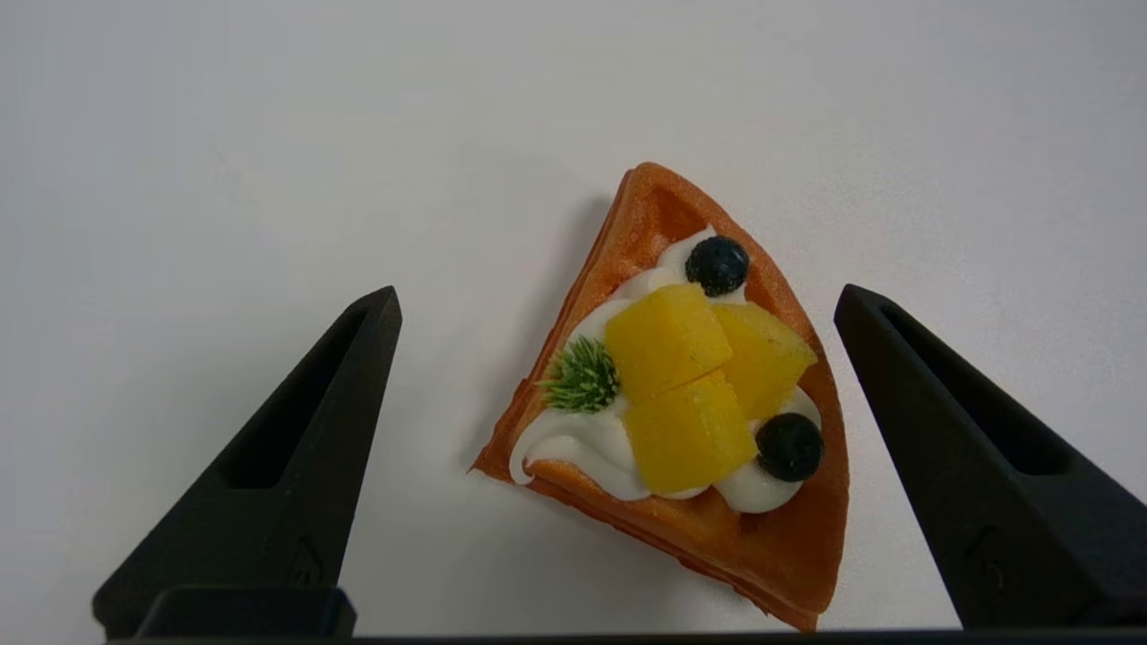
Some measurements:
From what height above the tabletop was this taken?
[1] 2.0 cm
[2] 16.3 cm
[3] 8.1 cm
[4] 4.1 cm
[2]
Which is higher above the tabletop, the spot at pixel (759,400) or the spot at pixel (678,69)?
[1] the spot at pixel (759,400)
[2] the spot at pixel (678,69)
[1]
